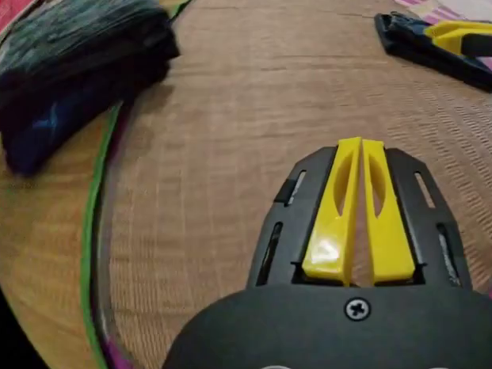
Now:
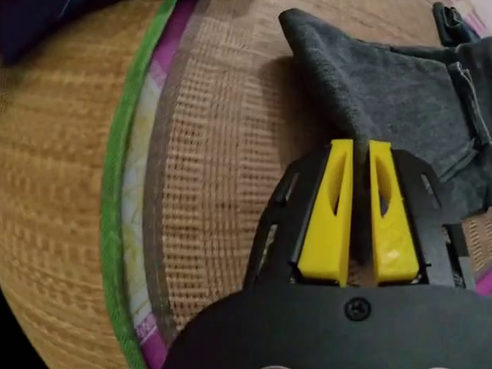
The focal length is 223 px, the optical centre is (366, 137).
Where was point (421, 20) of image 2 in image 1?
[355, 39]
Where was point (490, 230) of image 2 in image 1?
out of view
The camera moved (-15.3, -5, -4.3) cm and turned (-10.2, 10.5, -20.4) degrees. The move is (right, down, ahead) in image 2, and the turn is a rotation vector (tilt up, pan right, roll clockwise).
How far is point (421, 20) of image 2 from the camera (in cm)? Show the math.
Match in image 1: (355, 39)
Lens distortion: too large to triangulate
Depth by eye ≈ 52.6 cm
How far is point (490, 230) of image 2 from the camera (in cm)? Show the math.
Match in image 1: out of view, so can't triangulate
Depth by eye ≈ 37.2 cm
